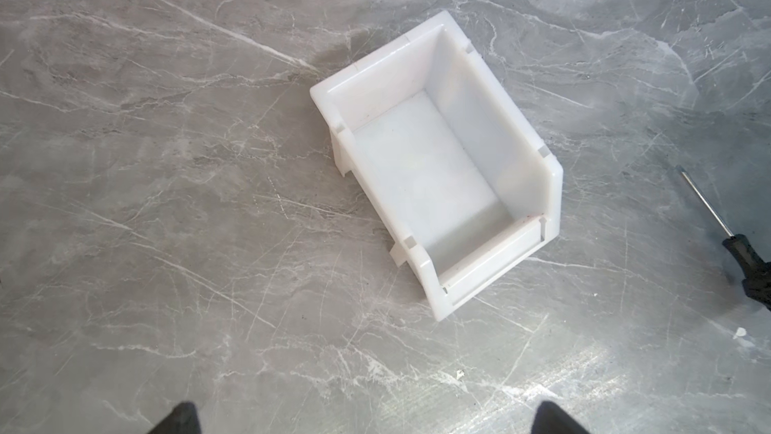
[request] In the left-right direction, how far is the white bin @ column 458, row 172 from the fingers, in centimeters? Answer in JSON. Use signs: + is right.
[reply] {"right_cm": 7.8}
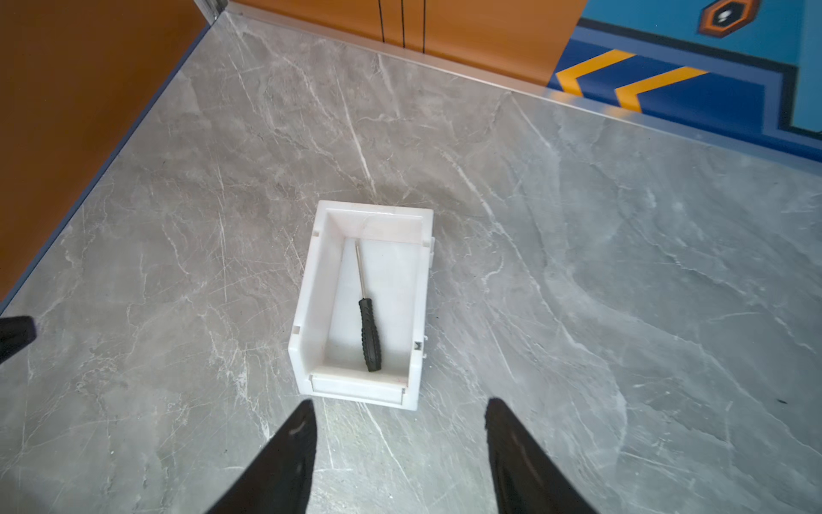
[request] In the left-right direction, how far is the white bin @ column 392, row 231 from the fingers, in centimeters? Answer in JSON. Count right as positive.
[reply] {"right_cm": -1.6}
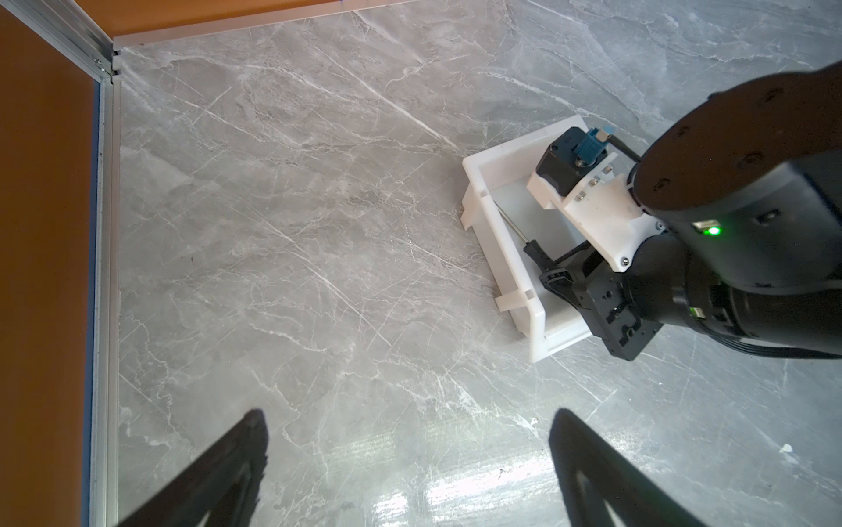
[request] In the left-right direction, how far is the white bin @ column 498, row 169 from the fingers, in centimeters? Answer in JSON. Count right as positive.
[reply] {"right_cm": 8.5}
